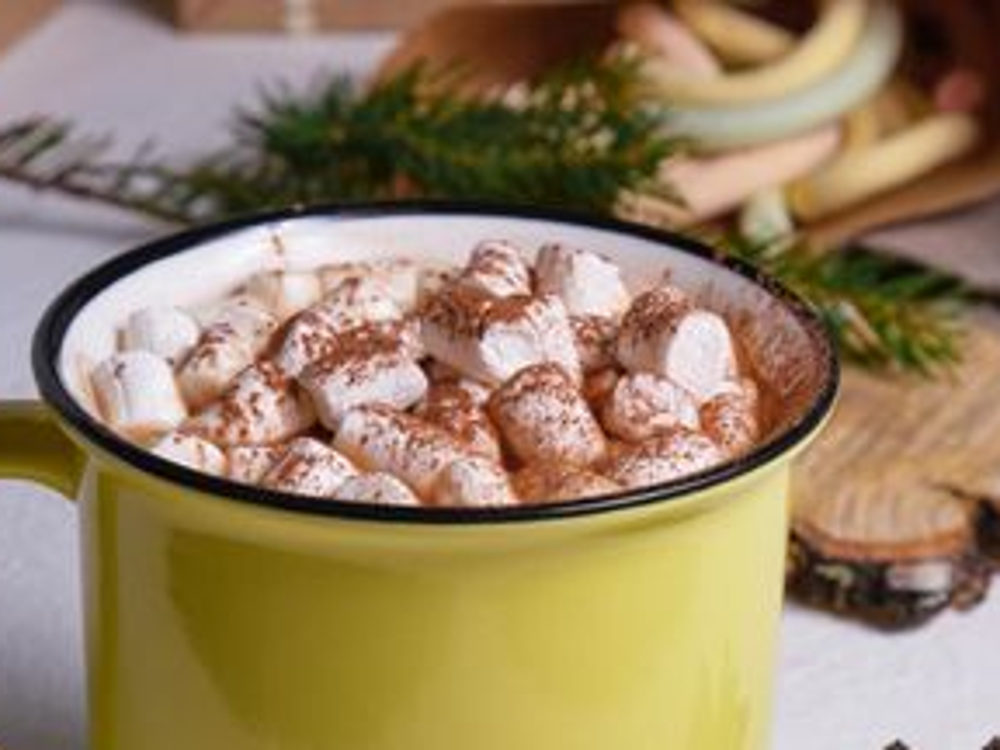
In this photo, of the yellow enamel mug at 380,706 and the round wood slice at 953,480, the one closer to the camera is the yellow enamel mug.
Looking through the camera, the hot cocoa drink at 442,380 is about 45.2 centimeters away.
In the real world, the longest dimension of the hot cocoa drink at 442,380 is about 7.7 centimeters.
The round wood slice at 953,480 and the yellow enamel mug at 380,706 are 18.1 centimeters apart.
